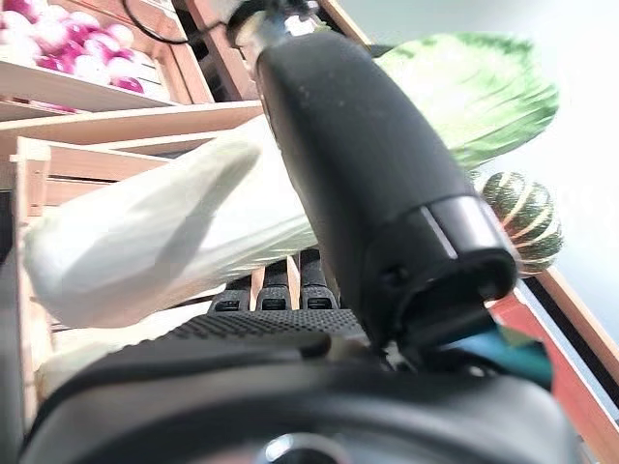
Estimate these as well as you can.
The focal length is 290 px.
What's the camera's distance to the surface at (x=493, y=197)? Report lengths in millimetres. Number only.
510
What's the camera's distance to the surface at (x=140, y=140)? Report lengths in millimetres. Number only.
526
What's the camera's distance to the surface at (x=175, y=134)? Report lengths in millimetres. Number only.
572
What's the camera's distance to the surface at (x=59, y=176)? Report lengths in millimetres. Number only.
435
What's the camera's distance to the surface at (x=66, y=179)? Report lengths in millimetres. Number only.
444
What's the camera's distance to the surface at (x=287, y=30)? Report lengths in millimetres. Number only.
211
